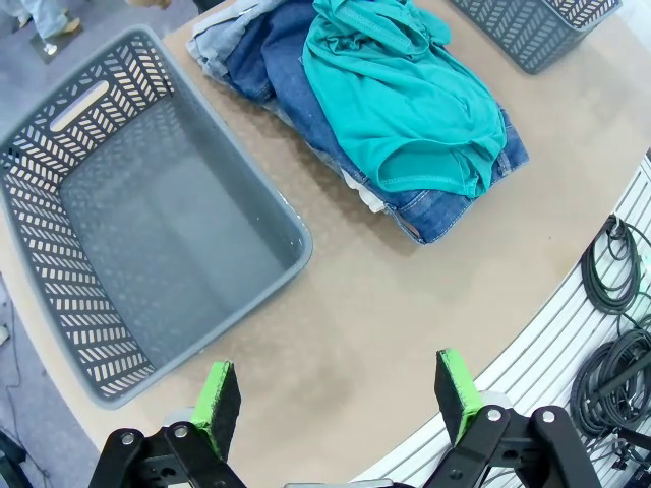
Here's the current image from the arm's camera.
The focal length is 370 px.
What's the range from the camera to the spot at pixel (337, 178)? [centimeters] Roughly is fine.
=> 40cm.
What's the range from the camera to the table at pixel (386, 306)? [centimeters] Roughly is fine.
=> 38cm.
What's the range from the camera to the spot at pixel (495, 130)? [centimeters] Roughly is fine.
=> 32cm.
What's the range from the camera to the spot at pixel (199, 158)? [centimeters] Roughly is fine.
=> 40cm.
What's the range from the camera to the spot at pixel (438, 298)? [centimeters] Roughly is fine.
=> 38cm.
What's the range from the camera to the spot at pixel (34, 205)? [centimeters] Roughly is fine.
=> 31cm.
